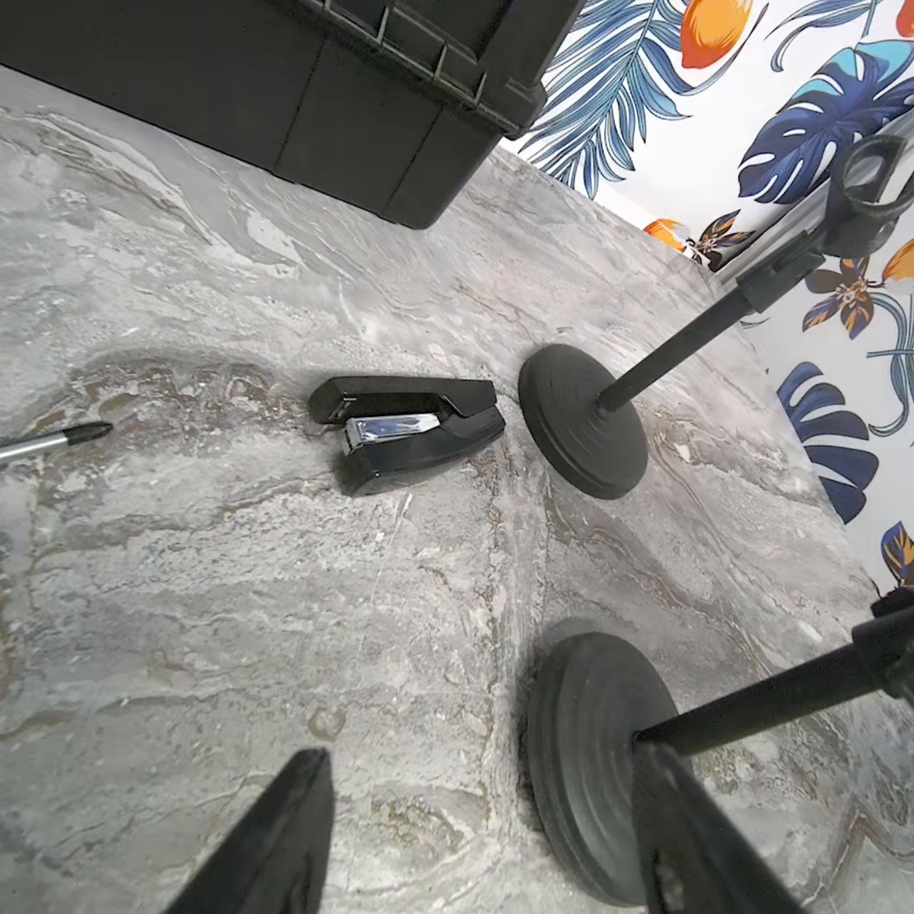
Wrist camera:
Project the fingertip-to-thin black metal pole located at (831,677) vector onto the approach axis: how long is it, in inches? Reply in plain English.
Answer:
For the fingertips to be even with the thin black metal pole located at (831,677), the arm must advance 2.6 inches.
Compute the x-y correction (tool frame, no approach) needed to point the gripper at the black toolbox located at (364,97). In inches, please. Reply in plain English.
Answer:
The in-plane displacement between the gripper axis and the black toolbox located at (364,97) amounts to 2.4 inches to the left and 4.6 inches up.
How far in front of the tool tip does the black toolbox located at (364,97) sit along the gripper's axis, ignoring sideways offset, in inches? Reply in plain English.
Answer:
The axial distance from the jaws to the black toolbox located at (364,97) is 10.1 inches.
From the jaws, how far left or right is the thin black metal pole located at (831,677), in inches? Reply in plain English.
Answer:
To line the gripper up with the thin black metal pole located at (831,677), it needs to move 4.3 inches to the right.
